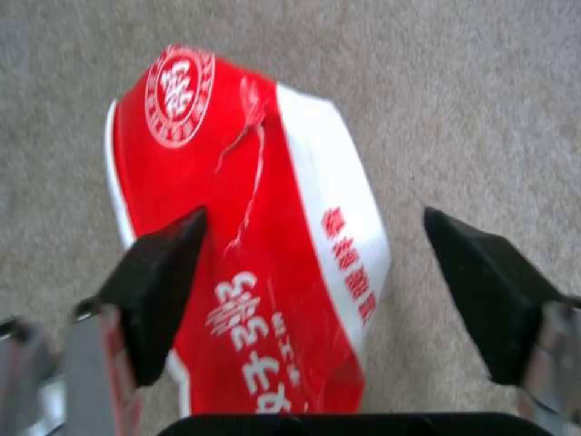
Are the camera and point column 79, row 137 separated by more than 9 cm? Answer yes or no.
Yes.
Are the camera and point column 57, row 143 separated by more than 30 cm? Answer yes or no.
No.
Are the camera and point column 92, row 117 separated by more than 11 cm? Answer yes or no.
Yes.
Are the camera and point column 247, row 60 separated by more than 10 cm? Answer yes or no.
Yes.
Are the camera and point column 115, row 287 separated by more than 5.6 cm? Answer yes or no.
Yes.
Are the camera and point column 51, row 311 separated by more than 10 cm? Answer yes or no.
Yes.
